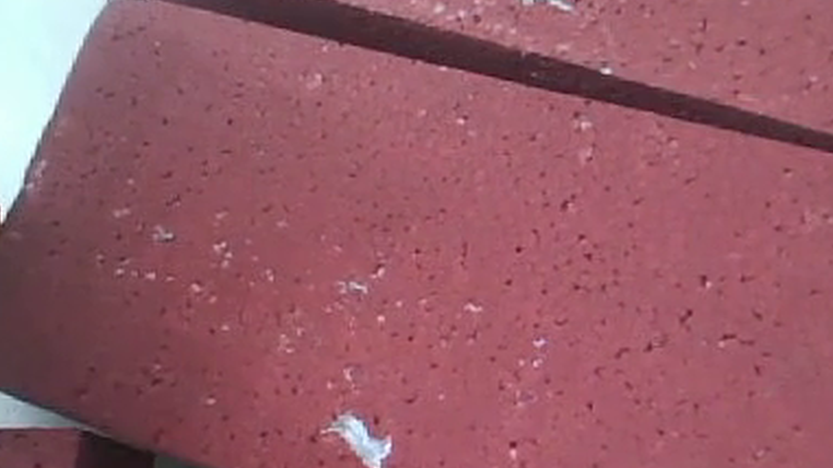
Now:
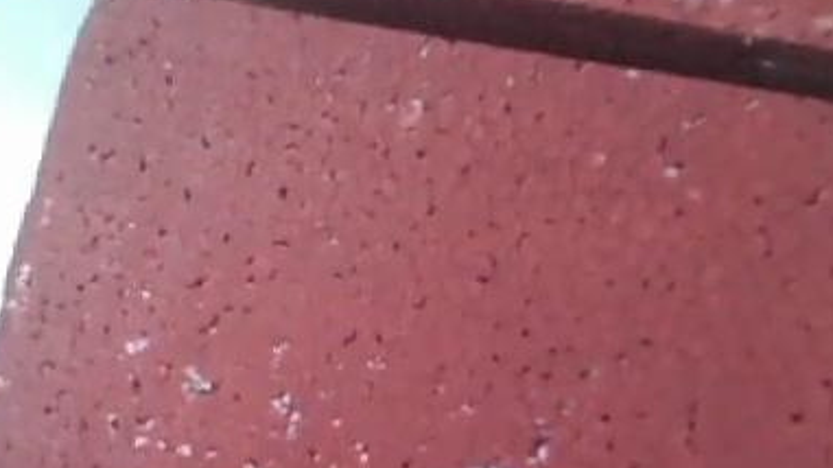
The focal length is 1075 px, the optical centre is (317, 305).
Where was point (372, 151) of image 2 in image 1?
[289, 101]
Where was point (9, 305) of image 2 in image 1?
[28, 186]
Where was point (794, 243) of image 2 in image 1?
[522, 162]
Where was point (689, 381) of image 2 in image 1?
[462, 234]
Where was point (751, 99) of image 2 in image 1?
[504, 86]
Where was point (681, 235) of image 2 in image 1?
[463, 155]
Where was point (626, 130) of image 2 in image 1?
[437, 97]
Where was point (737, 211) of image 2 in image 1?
[494, 144]
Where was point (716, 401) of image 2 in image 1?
[476, 245]
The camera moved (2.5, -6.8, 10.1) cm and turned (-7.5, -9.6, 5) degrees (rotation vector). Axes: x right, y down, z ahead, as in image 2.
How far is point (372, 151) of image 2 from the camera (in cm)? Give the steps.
Same point in image 1: (289, 101)
Lens distortion: small
Corrected for the turn = (289, 101) rotated by (7.5, 9.6, -5) degrees = (447, -57)
Disparity in y = -57 − 151 = -208 px
Pixels from centre = -57 − 305 = -362 px
Depth = (focal length × move down − pixels from centre × move ahead) / disparity = (1075 × (-6.8) − (-362) × 10.1) / (-208) = (-7310 − (-3656.2)) / (-208) = -3653.8 / (-208) = 17.6 cm
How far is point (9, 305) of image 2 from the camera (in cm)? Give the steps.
Same point in image 1: (28, 186)
Lens distortion: small
Corrected for the turn = (28, 186) rotated by (7.5, 9.6, -5) degrees = (195, 64)
Disparity in y = 64 − 305 = -241 px
Pixels from centre = 64 − 305 = -241 px
Depth = (focal length × move down − pixels from centre × move ahead) / disparity = (1075 × (-6.8) − (-241) × 10.1) / (-241) = (-7310 − (-2434.1)) / (-241) = -4875.9 / (-241) = 20.2 cm
